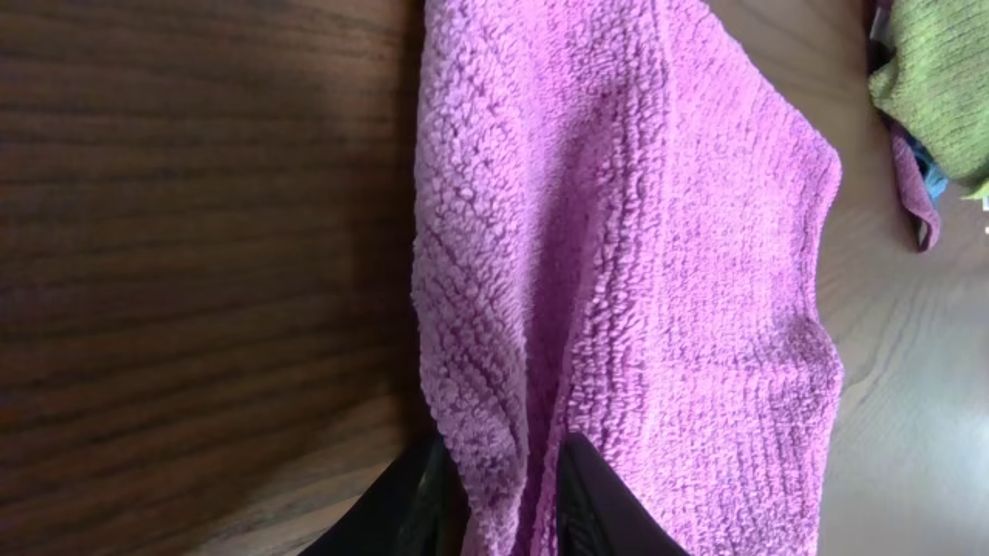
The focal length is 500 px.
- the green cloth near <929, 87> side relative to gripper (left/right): right
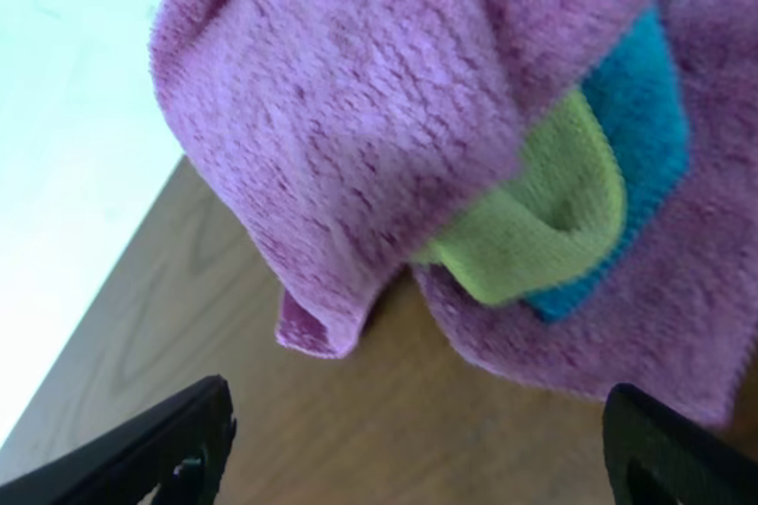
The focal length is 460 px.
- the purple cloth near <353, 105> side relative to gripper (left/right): left
